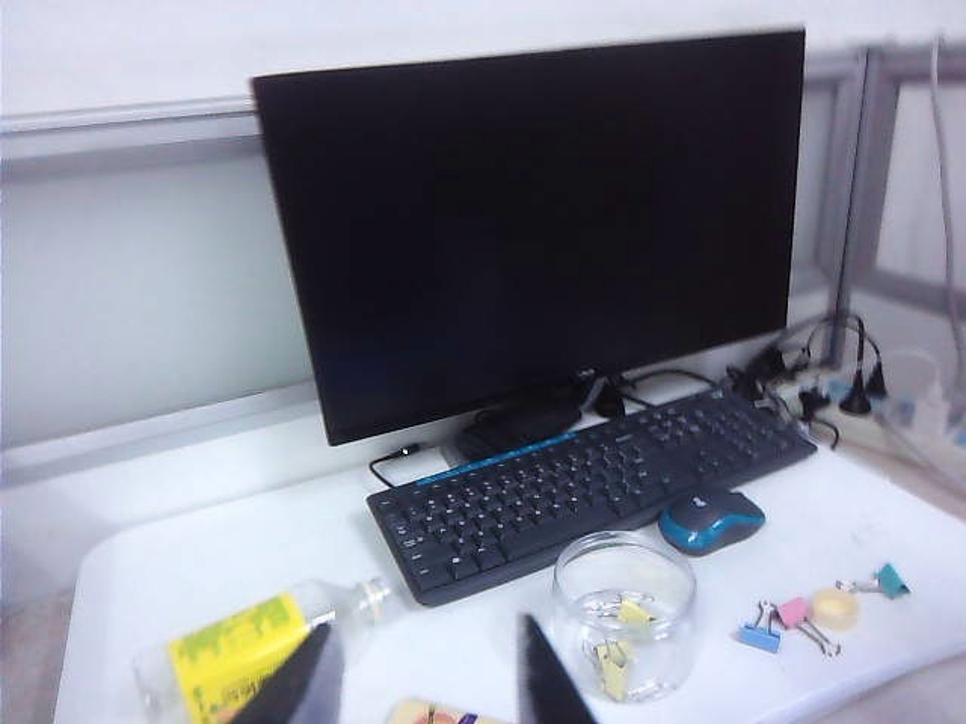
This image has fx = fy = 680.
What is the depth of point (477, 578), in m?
0.56
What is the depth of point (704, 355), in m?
0.92
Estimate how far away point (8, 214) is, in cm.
57.1
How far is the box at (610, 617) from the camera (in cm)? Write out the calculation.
Physical size ≈ 10.0 cm
Edges: (553, 617), (692, 617)
Size in the image = 692 - 553 = 139 px
Depth = focal length * physical size / size in the image = 680 * 10.0 / 139 = 48.9 cm
